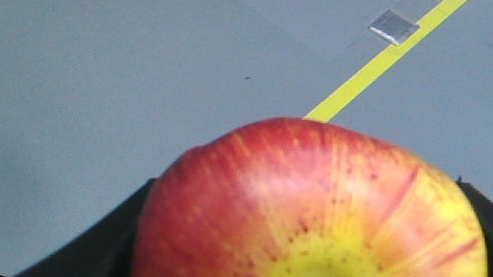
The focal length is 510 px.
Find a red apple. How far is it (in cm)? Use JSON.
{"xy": [295, 235], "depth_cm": 8.8}
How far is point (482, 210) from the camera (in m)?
0.106
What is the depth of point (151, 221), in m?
0.093
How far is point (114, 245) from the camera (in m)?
0.090
